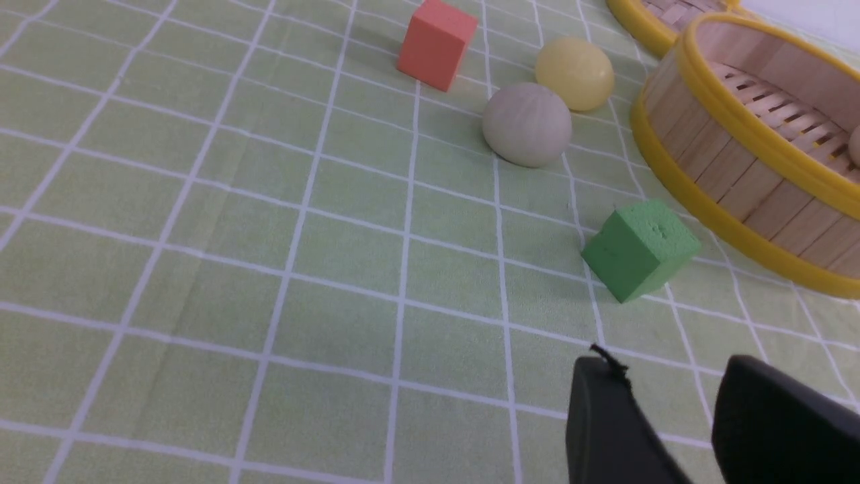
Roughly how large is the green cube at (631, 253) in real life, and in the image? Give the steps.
Physical span ≈ 4.8 cm
Edge pixels: (602, 280), (675, 215)
Span in pixels = √((675 − 602)² + (280 − 215)²) = 98 px
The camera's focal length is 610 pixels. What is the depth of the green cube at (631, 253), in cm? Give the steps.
Depth = focal length × physical span / span in pixels = 610 × 4.8 / 98 = 29.9 cm
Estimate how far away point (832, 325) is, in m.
0.344
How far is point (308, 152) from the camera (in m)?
0.295
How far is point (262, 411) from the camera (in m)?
0.202
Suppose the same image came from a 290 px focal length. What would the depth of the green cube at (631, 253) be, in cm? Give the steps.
Depth = focal length × physical span / span in pixels = 290 × 4.8 / 98 = 14.2 cm
